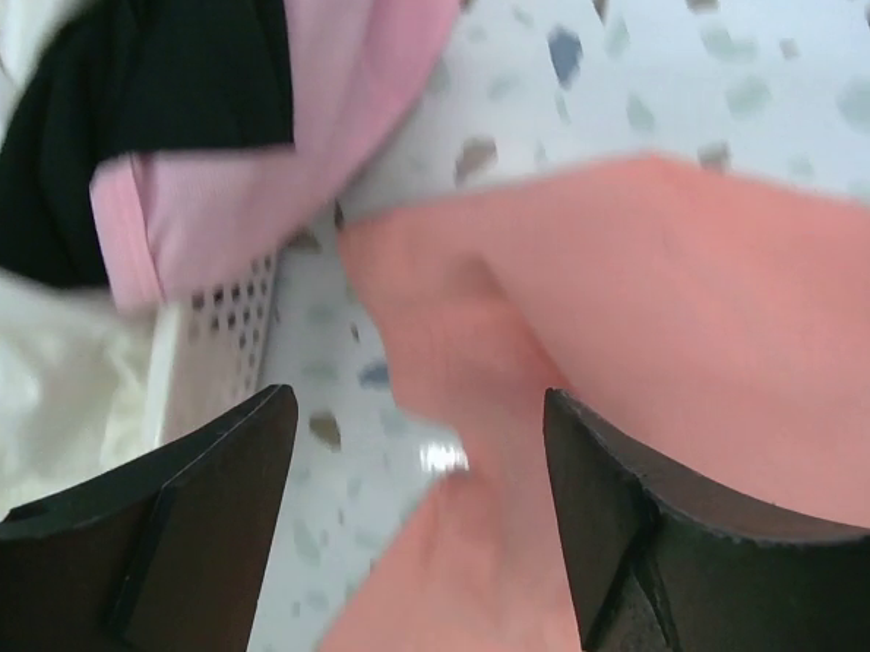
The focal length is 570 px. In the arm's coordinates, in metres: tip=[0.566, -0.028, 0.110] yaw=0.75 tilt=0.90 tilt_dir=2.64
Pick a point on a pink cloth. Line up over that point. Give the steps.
Pink cloth: at (184, 220)
Spot straight below the gripper: (509, 365)
Offset right in the image ~ -0.070 m
Offset up in the image ~ 0.049 m
Image right, in the arm's axes = (cos(yaw), sin(yaw)) = (cos(0.75), sin(0.75)) = (0.732, 0.682)
Image up, in the arm's axes = (-sin(yaw), cos(yaw)) = (-0.682, 0.732)
Move = offset right * image right + offset up * image up = -0.070 * (0.732, 0.682) + 0.049 * (-0.682, 0.732) = (-0.085, -0.012) m
New position = tip + move = (0.566, -0.028) + (-0.085, -0.012) = (0.481, -0.040) m
Distance to move = sqrt((-0.085)**2 + (-0.012)**2) = 0.086 m
Lined up to begin with (within 0.02 m)? 0.086 >= 0.02, so no
